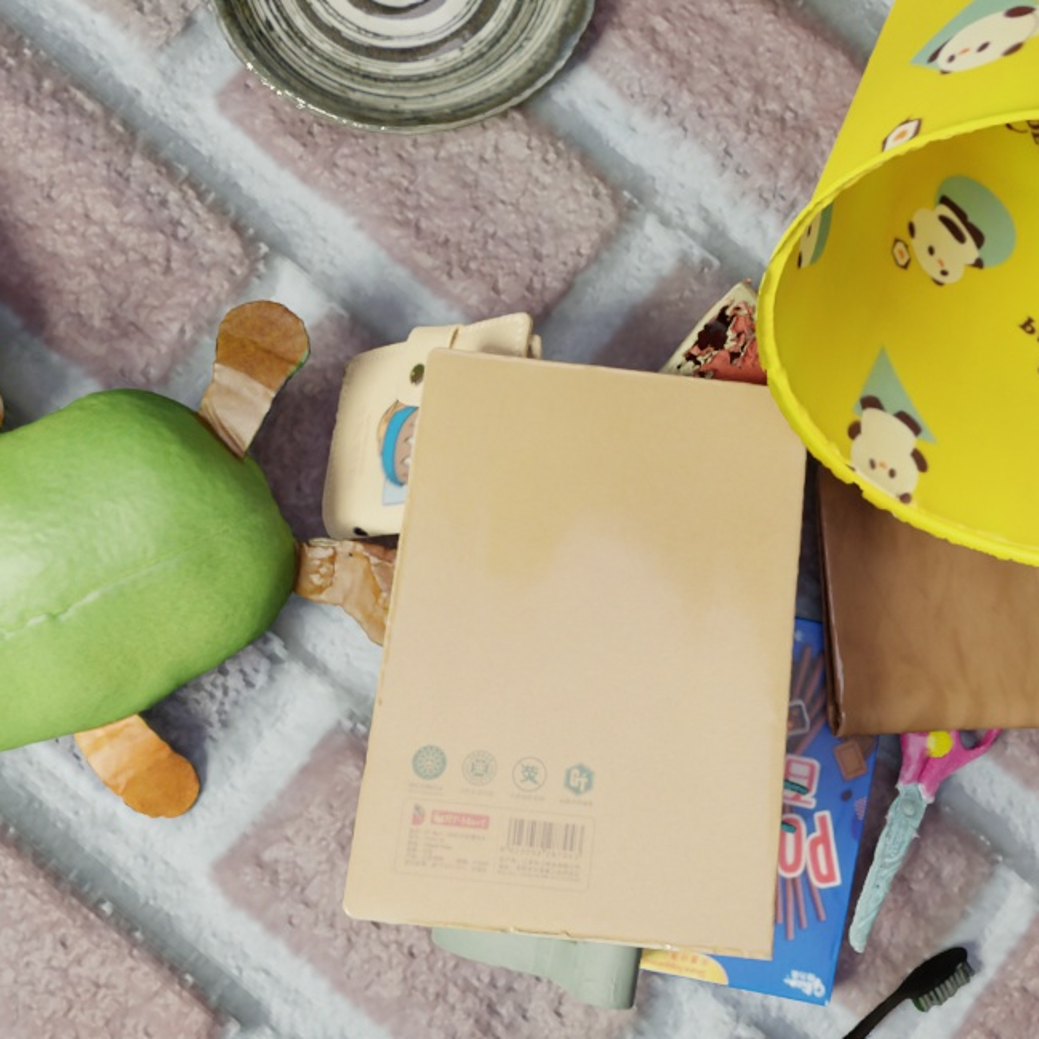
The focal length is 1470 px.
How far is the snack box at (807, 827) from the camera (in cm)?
62.4
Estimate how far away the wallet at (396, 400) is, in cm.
59.9
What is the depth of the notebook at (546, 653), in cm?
52.7
